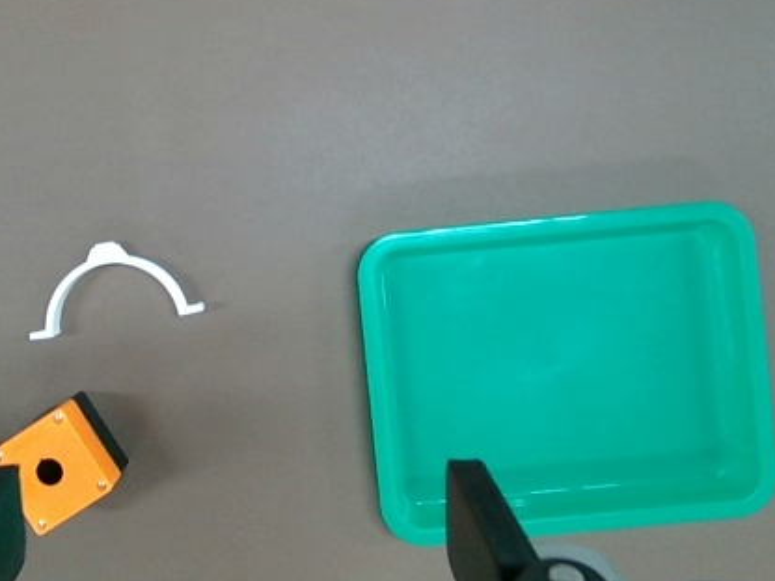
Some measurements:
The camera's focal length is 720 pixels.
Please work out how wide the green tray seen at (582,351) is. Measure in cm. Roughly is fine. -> Approx. 33 centimeters.
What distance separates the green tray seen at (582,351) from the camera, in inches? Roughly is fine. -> Approx. 25 inches.
